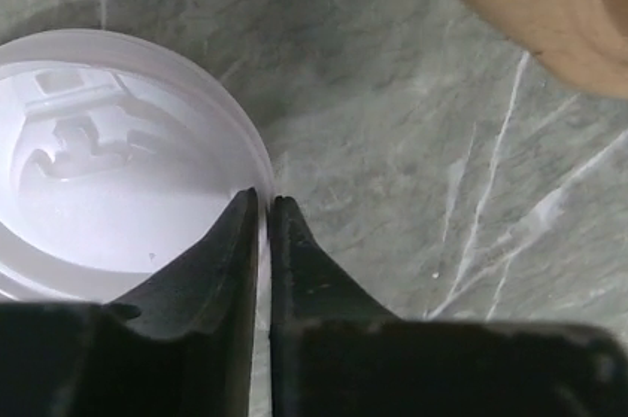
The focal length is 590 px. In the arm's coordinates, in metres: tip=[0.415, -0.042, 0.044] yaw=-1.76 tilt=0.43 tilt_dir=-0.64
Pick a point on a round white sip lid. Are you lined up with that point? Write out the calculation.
Round white sip lid: at (78, 164)
Spot straight below the gripper: (258, 167)
Offset right in the picture ≈ -0.051 m
Offset up in the picture ≈ 0.000 m
Picture right, in the arm's axes = (cos(yaw), sin(yaw)) = (cos(-1.76), sin(-1.76)) = (-0.188, -0.982)
Picture up, in the arm's axes = (-sin(yaw), cos(yaw)) = (0.982, -0.188)
Move = offset right × picture right + offset up × picture up = -0.051 × (-0.188, -0.982) + 0.000 × (0.982, -0.188) = (0.010, 0.050) m
Target = tip + move = (0.415, -0.042) + (0.010, 0.050) = (0.425, 0.008) m
Length of the move = √(0.010² + 0.050²) = 0.051 m
Lined up (within 0.02 m)? 0.051 ≥ 0.02, so no
